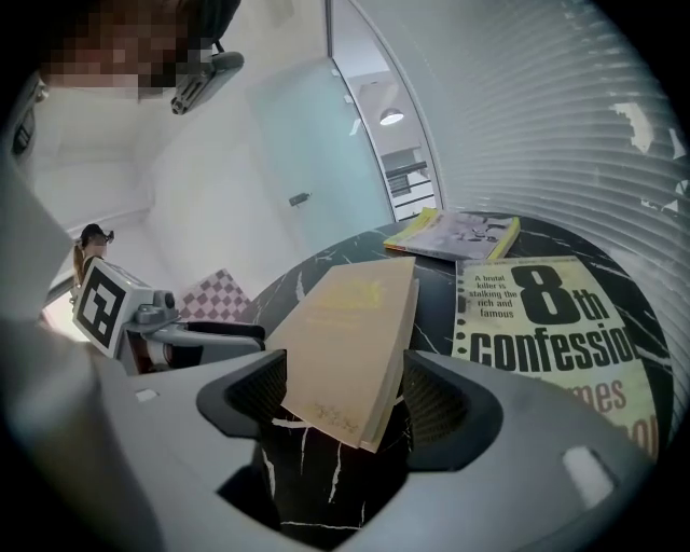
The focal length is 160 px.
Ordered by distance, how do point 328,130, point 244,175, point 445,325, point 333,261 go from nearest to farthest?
point 445,325
point 333,261
point 328,130
point 244,175

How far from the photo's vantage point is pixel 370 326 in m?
0.12

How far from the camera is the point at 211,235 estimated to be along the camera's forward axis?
1542 millimetres

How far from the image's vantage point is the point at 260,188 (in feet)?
4.50

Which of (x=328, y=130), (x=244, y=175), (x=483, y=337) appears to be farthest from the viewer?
(x=244, y=175)

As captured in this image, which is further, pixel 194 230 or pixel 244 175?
pixel 194 230

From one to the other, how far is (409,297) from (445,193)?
71.7cm

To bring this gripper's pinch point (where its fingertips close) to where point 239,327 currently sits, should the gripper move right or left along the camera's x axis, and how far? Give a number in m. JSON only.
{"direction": "left", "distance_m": 0.125}

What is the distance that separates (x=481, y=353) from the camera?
9.2 centimetres

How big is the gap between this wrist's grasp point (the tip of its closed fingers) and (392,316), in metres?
0.05

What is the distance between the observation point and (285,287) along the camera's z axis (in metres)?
0.44

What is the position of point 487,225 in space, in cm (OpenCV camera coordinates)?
(30.2, -9.8, 27.1)

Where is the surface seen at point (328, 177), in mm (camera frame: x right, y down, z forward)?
(-148, -874, 1371)

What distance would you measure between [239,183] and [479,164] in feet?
6.02

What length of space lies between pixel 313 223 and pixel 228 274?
2.971 ft

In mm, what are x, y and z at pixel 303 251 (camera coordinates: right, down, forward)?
(-427, -215, 1664)

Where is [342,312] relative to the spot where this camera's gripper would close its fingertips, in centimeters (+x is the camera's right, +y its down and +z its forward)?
(0.5, -1.8, 3.4)

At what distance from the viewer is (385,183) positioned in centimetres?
143.1

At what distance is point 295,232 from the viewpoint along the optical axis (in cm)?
157.3

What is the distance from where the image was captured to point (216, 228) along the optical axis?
4.962 feet

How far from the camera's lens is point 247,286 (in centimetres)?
183.9

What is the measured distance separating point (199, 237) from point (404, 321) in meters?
2.31

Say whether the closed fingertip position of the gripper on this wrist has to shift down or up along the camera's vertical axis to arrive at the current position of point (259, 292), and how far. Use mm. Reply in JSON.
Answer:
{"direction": "down", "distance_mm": 201}

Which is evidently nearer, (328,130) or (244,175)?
(328,130)

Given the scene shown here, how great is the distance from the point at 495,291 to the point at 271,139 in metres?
1.84

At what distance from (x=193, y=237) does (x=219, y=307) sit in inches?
47.88

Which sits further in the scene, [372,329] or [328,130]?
[328,130]
